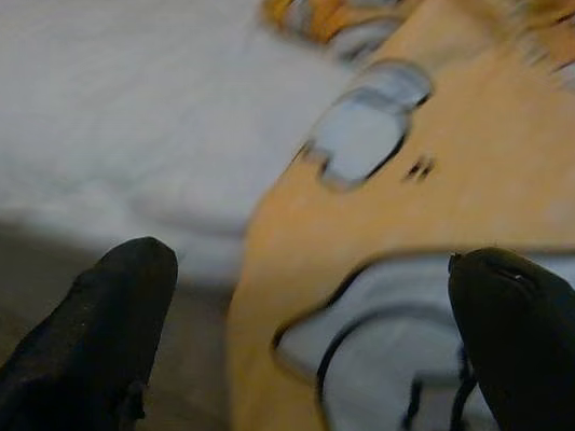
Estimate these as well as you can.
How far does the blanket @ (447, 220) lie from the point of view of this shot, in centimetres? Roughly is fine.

Its depth is about 27 centimetres.

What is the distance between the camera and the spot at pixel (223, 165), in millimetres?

Estimated at 386 millimetres.

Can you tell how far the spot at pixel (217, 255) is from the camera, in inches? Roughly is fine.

Close to 13 inches.

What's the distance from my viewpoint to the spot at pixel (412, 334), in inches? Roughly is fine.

10 inches from the camera.

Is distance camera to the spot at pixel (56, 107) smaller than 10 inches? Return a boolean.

false

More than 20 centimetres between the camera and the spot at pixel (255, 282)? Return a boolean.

true

